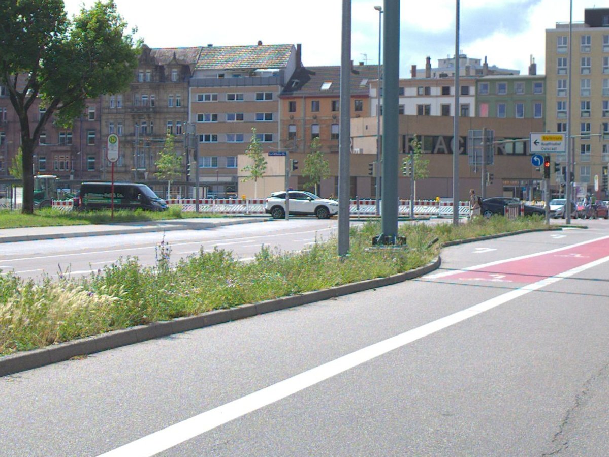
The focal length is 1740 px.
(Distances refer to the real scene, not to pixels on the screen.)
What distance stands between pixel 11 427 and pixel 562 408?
3954 mm

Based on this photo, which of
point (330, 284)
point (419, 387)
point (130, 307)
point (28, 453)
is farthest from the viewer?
point (330, 284)

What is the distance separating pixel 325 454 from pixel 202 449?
0.68 metres

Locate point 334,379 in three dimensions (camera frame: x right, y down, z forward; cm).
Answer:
(23, 112, 1296)

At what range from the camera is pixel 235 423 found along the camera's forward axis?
1047 centimetres

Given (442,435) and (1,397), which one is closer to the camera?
(442,435)

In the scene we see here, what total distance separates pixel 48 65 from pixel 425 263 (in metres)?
45.9

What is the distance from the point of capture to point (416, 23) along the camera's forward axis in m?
34.3

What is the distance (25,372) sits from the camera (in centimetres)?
1249

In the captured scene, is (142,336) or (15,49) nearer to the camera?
(142,336)

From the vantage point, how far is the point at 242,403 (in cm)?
1144

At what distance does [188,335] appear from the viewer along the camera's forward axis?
1581cm

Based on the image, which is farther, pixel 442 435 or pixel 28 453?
pixel 442 435

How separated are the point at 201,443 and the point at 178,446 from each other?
0.55ft

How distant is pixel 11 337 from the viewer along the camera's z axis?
12.5 m

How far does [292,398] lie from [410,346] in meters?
4.18

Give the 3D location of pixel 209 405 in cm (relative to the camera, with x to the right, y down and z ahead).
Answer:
(-61, 114, 1123)

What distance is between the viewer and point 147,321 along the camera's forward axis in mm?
15721

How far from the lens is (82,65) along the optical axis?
2922 inches

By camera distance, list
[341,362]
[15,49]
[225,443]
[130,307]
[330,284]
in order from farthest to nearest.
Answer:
1. [15,49]
2. [330,284]
3. [130,307]
4. [341,362]
5. [225,443]

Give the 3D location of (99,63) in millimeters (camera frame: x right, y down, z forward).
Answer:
(-8796, -7036, 74442)

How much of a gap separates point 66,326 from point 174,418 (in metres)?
3.53

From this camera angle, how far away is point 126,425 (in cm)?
1023
